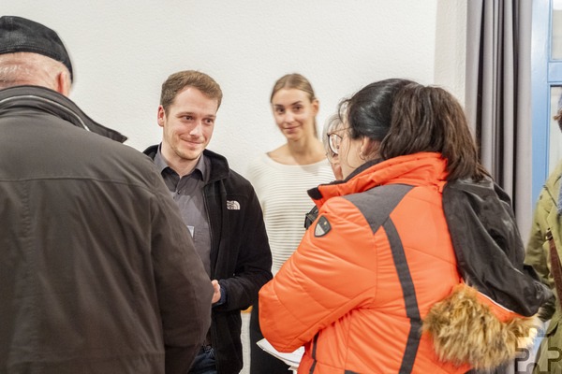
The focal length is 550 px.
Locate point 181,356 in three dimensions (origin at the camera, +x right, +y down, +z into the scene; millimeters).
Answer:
(-241, 411, 1332)

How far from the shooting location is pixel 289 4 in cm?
293

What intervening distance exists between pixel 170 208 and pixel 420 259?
0.59m

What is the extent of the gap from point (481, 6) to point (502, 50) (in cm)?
25

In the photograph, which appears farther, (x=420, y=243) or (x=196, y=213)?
(x=196, y=213)

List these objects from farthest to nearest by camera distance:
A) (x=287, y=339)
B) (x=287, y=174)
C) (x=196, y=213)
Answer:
(x=287, y=174) → (x=196, y=213) → (x=287, y=339)

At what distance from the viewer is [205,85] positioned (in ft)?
6.89

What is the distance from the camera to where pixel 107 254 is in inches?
45.3

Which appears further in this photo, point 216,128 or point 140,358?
point 216,128

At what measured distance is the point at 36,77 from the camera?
1.24m

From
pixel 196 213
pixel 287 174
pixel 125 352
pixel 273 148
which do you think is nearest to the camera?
pixel 125 352

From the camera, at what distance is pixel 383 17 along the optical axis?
288cm

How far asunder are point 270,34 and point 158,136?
814mm

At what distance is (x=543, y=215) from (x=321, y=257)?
3.27 feet

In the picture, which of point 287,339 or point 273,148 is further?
point 273,148

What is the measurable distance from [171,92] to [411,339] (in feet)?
4.31

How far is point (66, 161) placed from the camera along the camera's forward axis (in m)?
1.12

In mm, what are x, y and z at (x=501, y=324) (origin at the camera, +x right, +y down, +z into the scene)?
(523, 328, 1308)

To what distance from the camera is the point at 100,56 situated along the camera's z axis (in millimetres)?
2996

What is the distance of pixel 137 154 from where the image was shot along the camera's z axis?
4.04 feet

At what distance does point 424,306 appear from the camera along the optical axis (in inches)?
50.4

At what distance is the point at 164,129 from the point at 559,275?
148 cm

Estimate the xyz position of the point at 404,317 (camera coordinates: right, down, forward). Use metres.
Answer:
(0.29, 0.30, 1.29)
